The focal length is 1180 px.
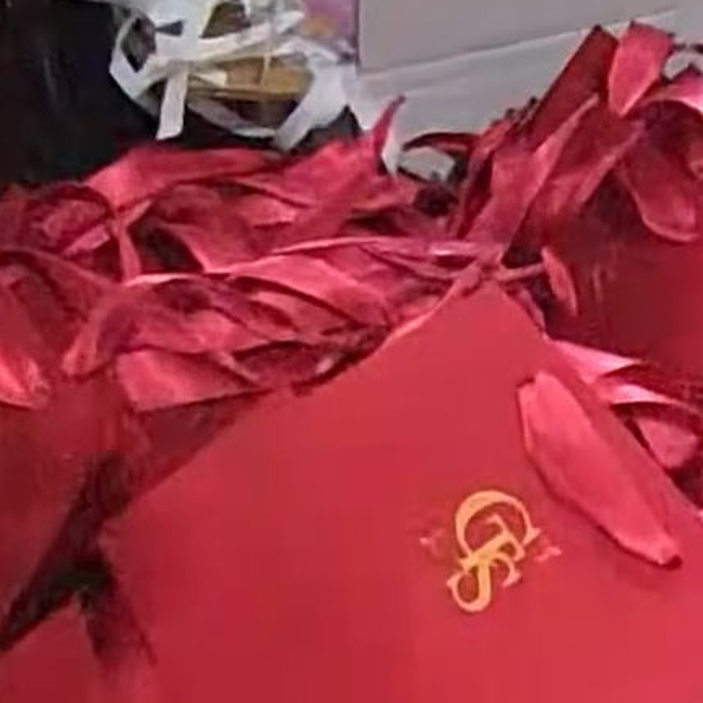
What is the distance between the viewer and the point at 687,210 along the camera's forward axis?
42.1cm

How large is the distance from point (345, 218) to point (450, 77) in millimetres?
85

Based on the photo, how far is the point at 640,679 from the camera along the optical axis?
318 millimetres

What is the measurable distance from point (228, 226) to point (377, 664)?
0.628 ft

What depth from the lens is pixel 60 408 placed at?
392mm

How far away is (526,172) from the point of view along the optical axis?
46.2cm

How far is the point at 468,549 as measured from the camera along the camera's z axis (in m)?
0.329

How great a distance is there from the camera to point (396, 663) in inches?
13.08

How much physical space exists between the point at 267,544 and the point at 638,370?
0.122 meters

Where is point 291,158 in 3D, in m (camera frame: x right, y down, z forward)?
(-0.024, -0.079, 0.478)

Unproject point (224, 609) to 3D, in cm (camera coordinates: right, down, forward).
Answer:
(-3.4, 7.0, 33.9)

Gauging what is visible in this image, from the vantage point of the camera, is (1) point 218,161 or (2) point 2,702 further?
(1) point 218,161

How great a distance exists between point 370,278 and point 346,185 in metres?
0.058

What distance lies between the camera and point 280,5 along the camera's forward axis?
45.9 centimetres

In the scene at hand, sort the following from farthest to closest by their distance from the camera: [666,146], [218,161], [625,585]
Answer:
1. [218,161]
2. [666,146]
3. [625,585]

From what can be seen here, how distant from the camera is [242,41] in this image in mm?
456

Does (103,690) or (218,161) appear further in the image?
(218,161)

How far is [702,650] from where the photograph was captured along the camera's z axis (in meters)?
0.313

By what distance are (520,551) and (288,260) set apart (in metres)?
0.141

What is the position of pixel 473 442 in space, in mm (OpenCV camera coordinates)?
(35, 26, 338)

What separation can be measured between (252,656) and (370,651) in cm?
3.3

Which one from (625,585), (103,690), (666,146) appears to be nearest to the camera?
(625,585)
